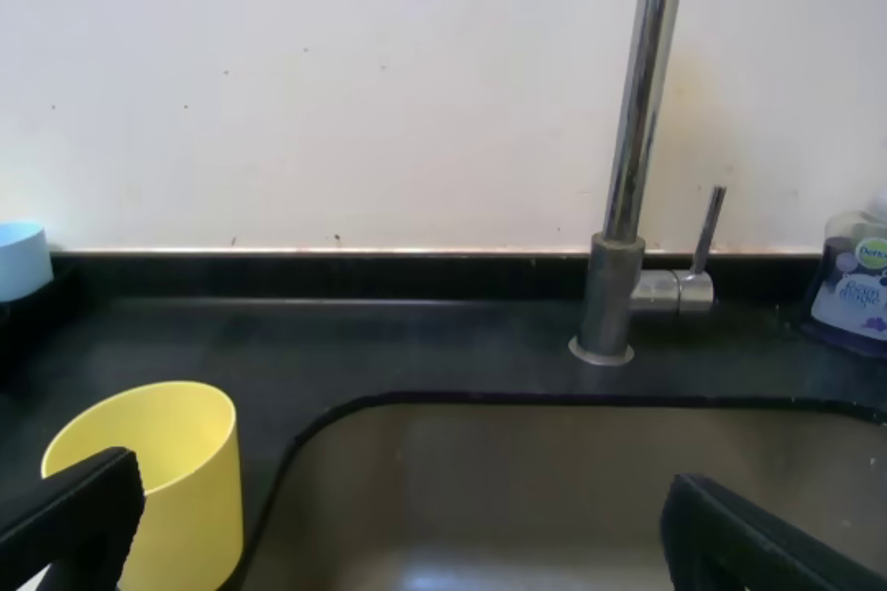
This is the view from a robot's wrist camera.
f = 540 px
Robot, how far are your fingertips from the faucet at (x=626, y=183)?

331 mm.

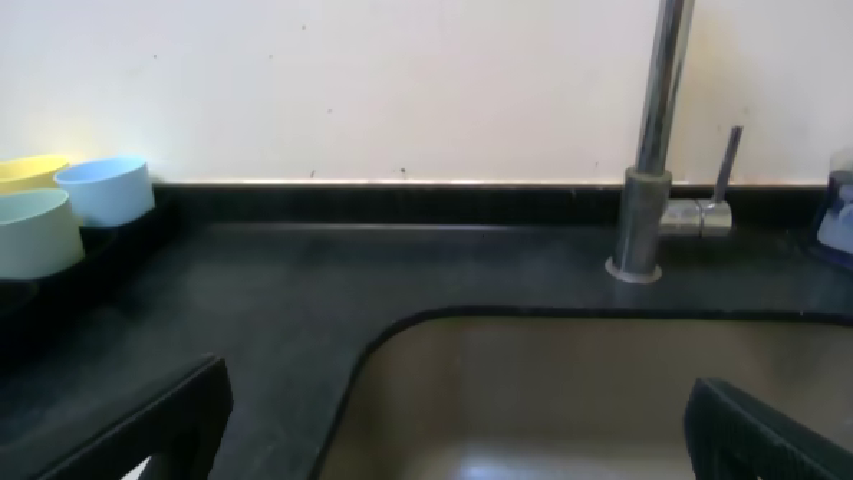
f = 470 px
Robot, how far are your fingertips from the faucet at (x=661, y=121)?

332 mm.

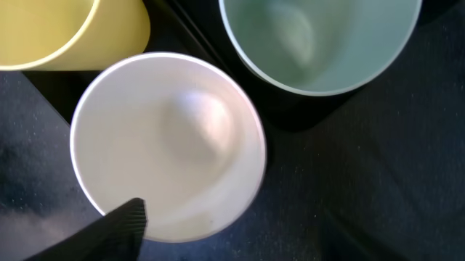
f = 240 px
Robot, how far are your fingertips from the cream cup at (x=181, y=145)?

79 mm.

